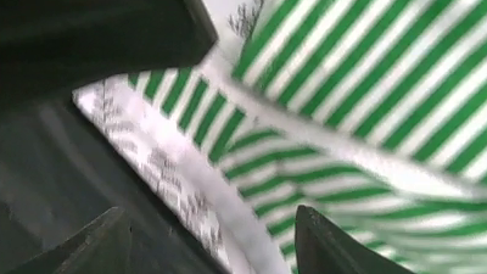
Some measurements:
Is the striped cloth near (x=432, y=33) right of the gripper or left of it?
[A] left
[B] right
B

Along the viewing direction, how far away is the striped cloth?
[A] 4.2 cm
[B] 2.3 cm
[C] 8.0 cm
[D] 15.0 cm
D

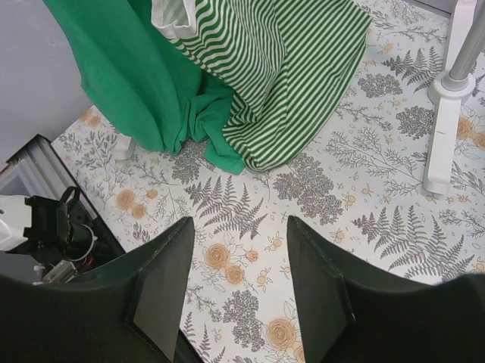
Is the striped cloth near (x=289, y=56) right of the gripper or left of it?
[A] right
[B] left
A

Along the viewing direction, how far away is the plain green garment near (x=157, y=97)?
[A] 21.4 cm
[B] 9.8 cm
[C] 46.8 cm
C

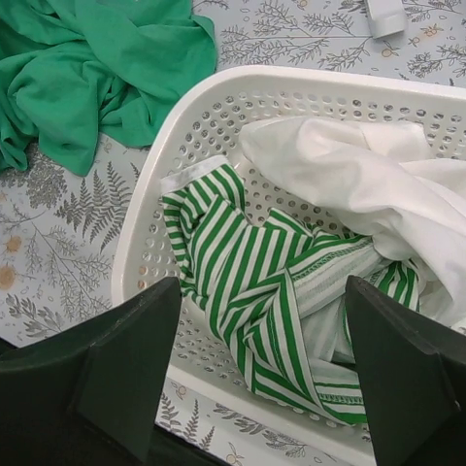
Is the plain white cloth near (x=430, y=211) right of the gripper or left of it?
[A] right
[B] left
A

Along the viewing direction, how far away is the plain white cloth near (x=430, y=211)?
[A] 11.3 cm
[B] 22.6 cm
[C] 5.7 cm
B

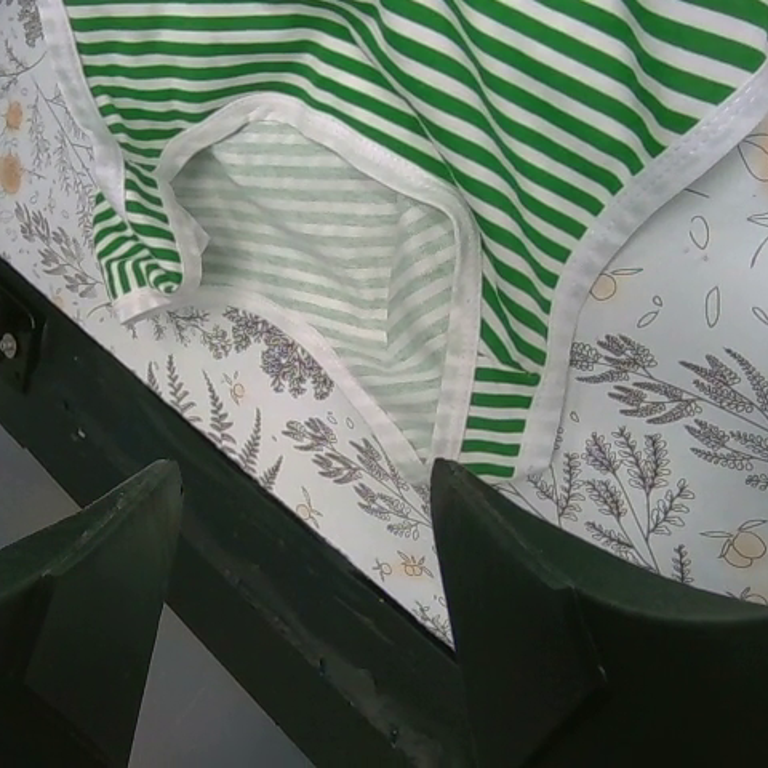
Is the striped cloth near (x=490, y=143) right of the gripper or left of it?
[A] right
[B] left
A

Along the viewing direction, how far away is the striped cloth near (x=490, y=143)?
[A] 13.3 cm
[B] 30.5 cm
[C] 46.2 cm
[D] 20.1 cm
D

